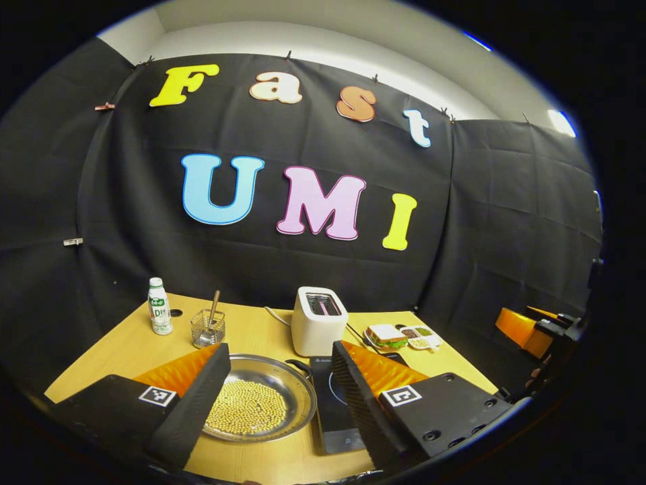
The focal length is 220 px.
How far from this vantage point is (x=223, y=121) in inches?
27.24

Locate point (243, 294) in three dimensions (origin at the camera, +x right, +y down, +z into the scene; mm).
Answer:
(-324, 245, 823)

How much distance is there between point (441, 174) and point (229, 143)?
42.54 inches

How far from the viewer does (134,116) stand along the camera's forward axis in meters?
0.531

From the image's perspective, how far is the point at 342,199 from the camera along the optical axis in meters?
0.891

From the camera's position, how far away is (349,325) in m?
0.751

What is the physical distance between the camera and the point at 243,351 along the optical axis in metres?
0.510

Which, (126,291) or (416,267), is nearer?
(126,291)

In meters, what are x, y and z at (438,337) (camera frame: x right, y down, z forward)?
(0.454, 0.386, 0.652)

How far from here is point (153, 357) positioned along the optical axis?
348mm

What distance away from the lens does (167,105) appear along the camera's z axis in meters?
0.585

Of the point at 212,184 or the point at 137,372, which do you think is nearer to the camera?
the point at 137,372

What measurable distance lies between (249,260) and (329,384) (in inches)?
23.88

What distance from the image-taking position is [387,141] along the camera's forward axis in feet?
3.013

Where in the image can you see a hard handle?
(299,365)

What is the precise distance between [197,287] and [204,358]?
31.43 inches

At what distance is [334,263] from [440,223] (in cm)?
66.0

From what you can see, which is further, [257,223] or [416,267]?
[416,267]
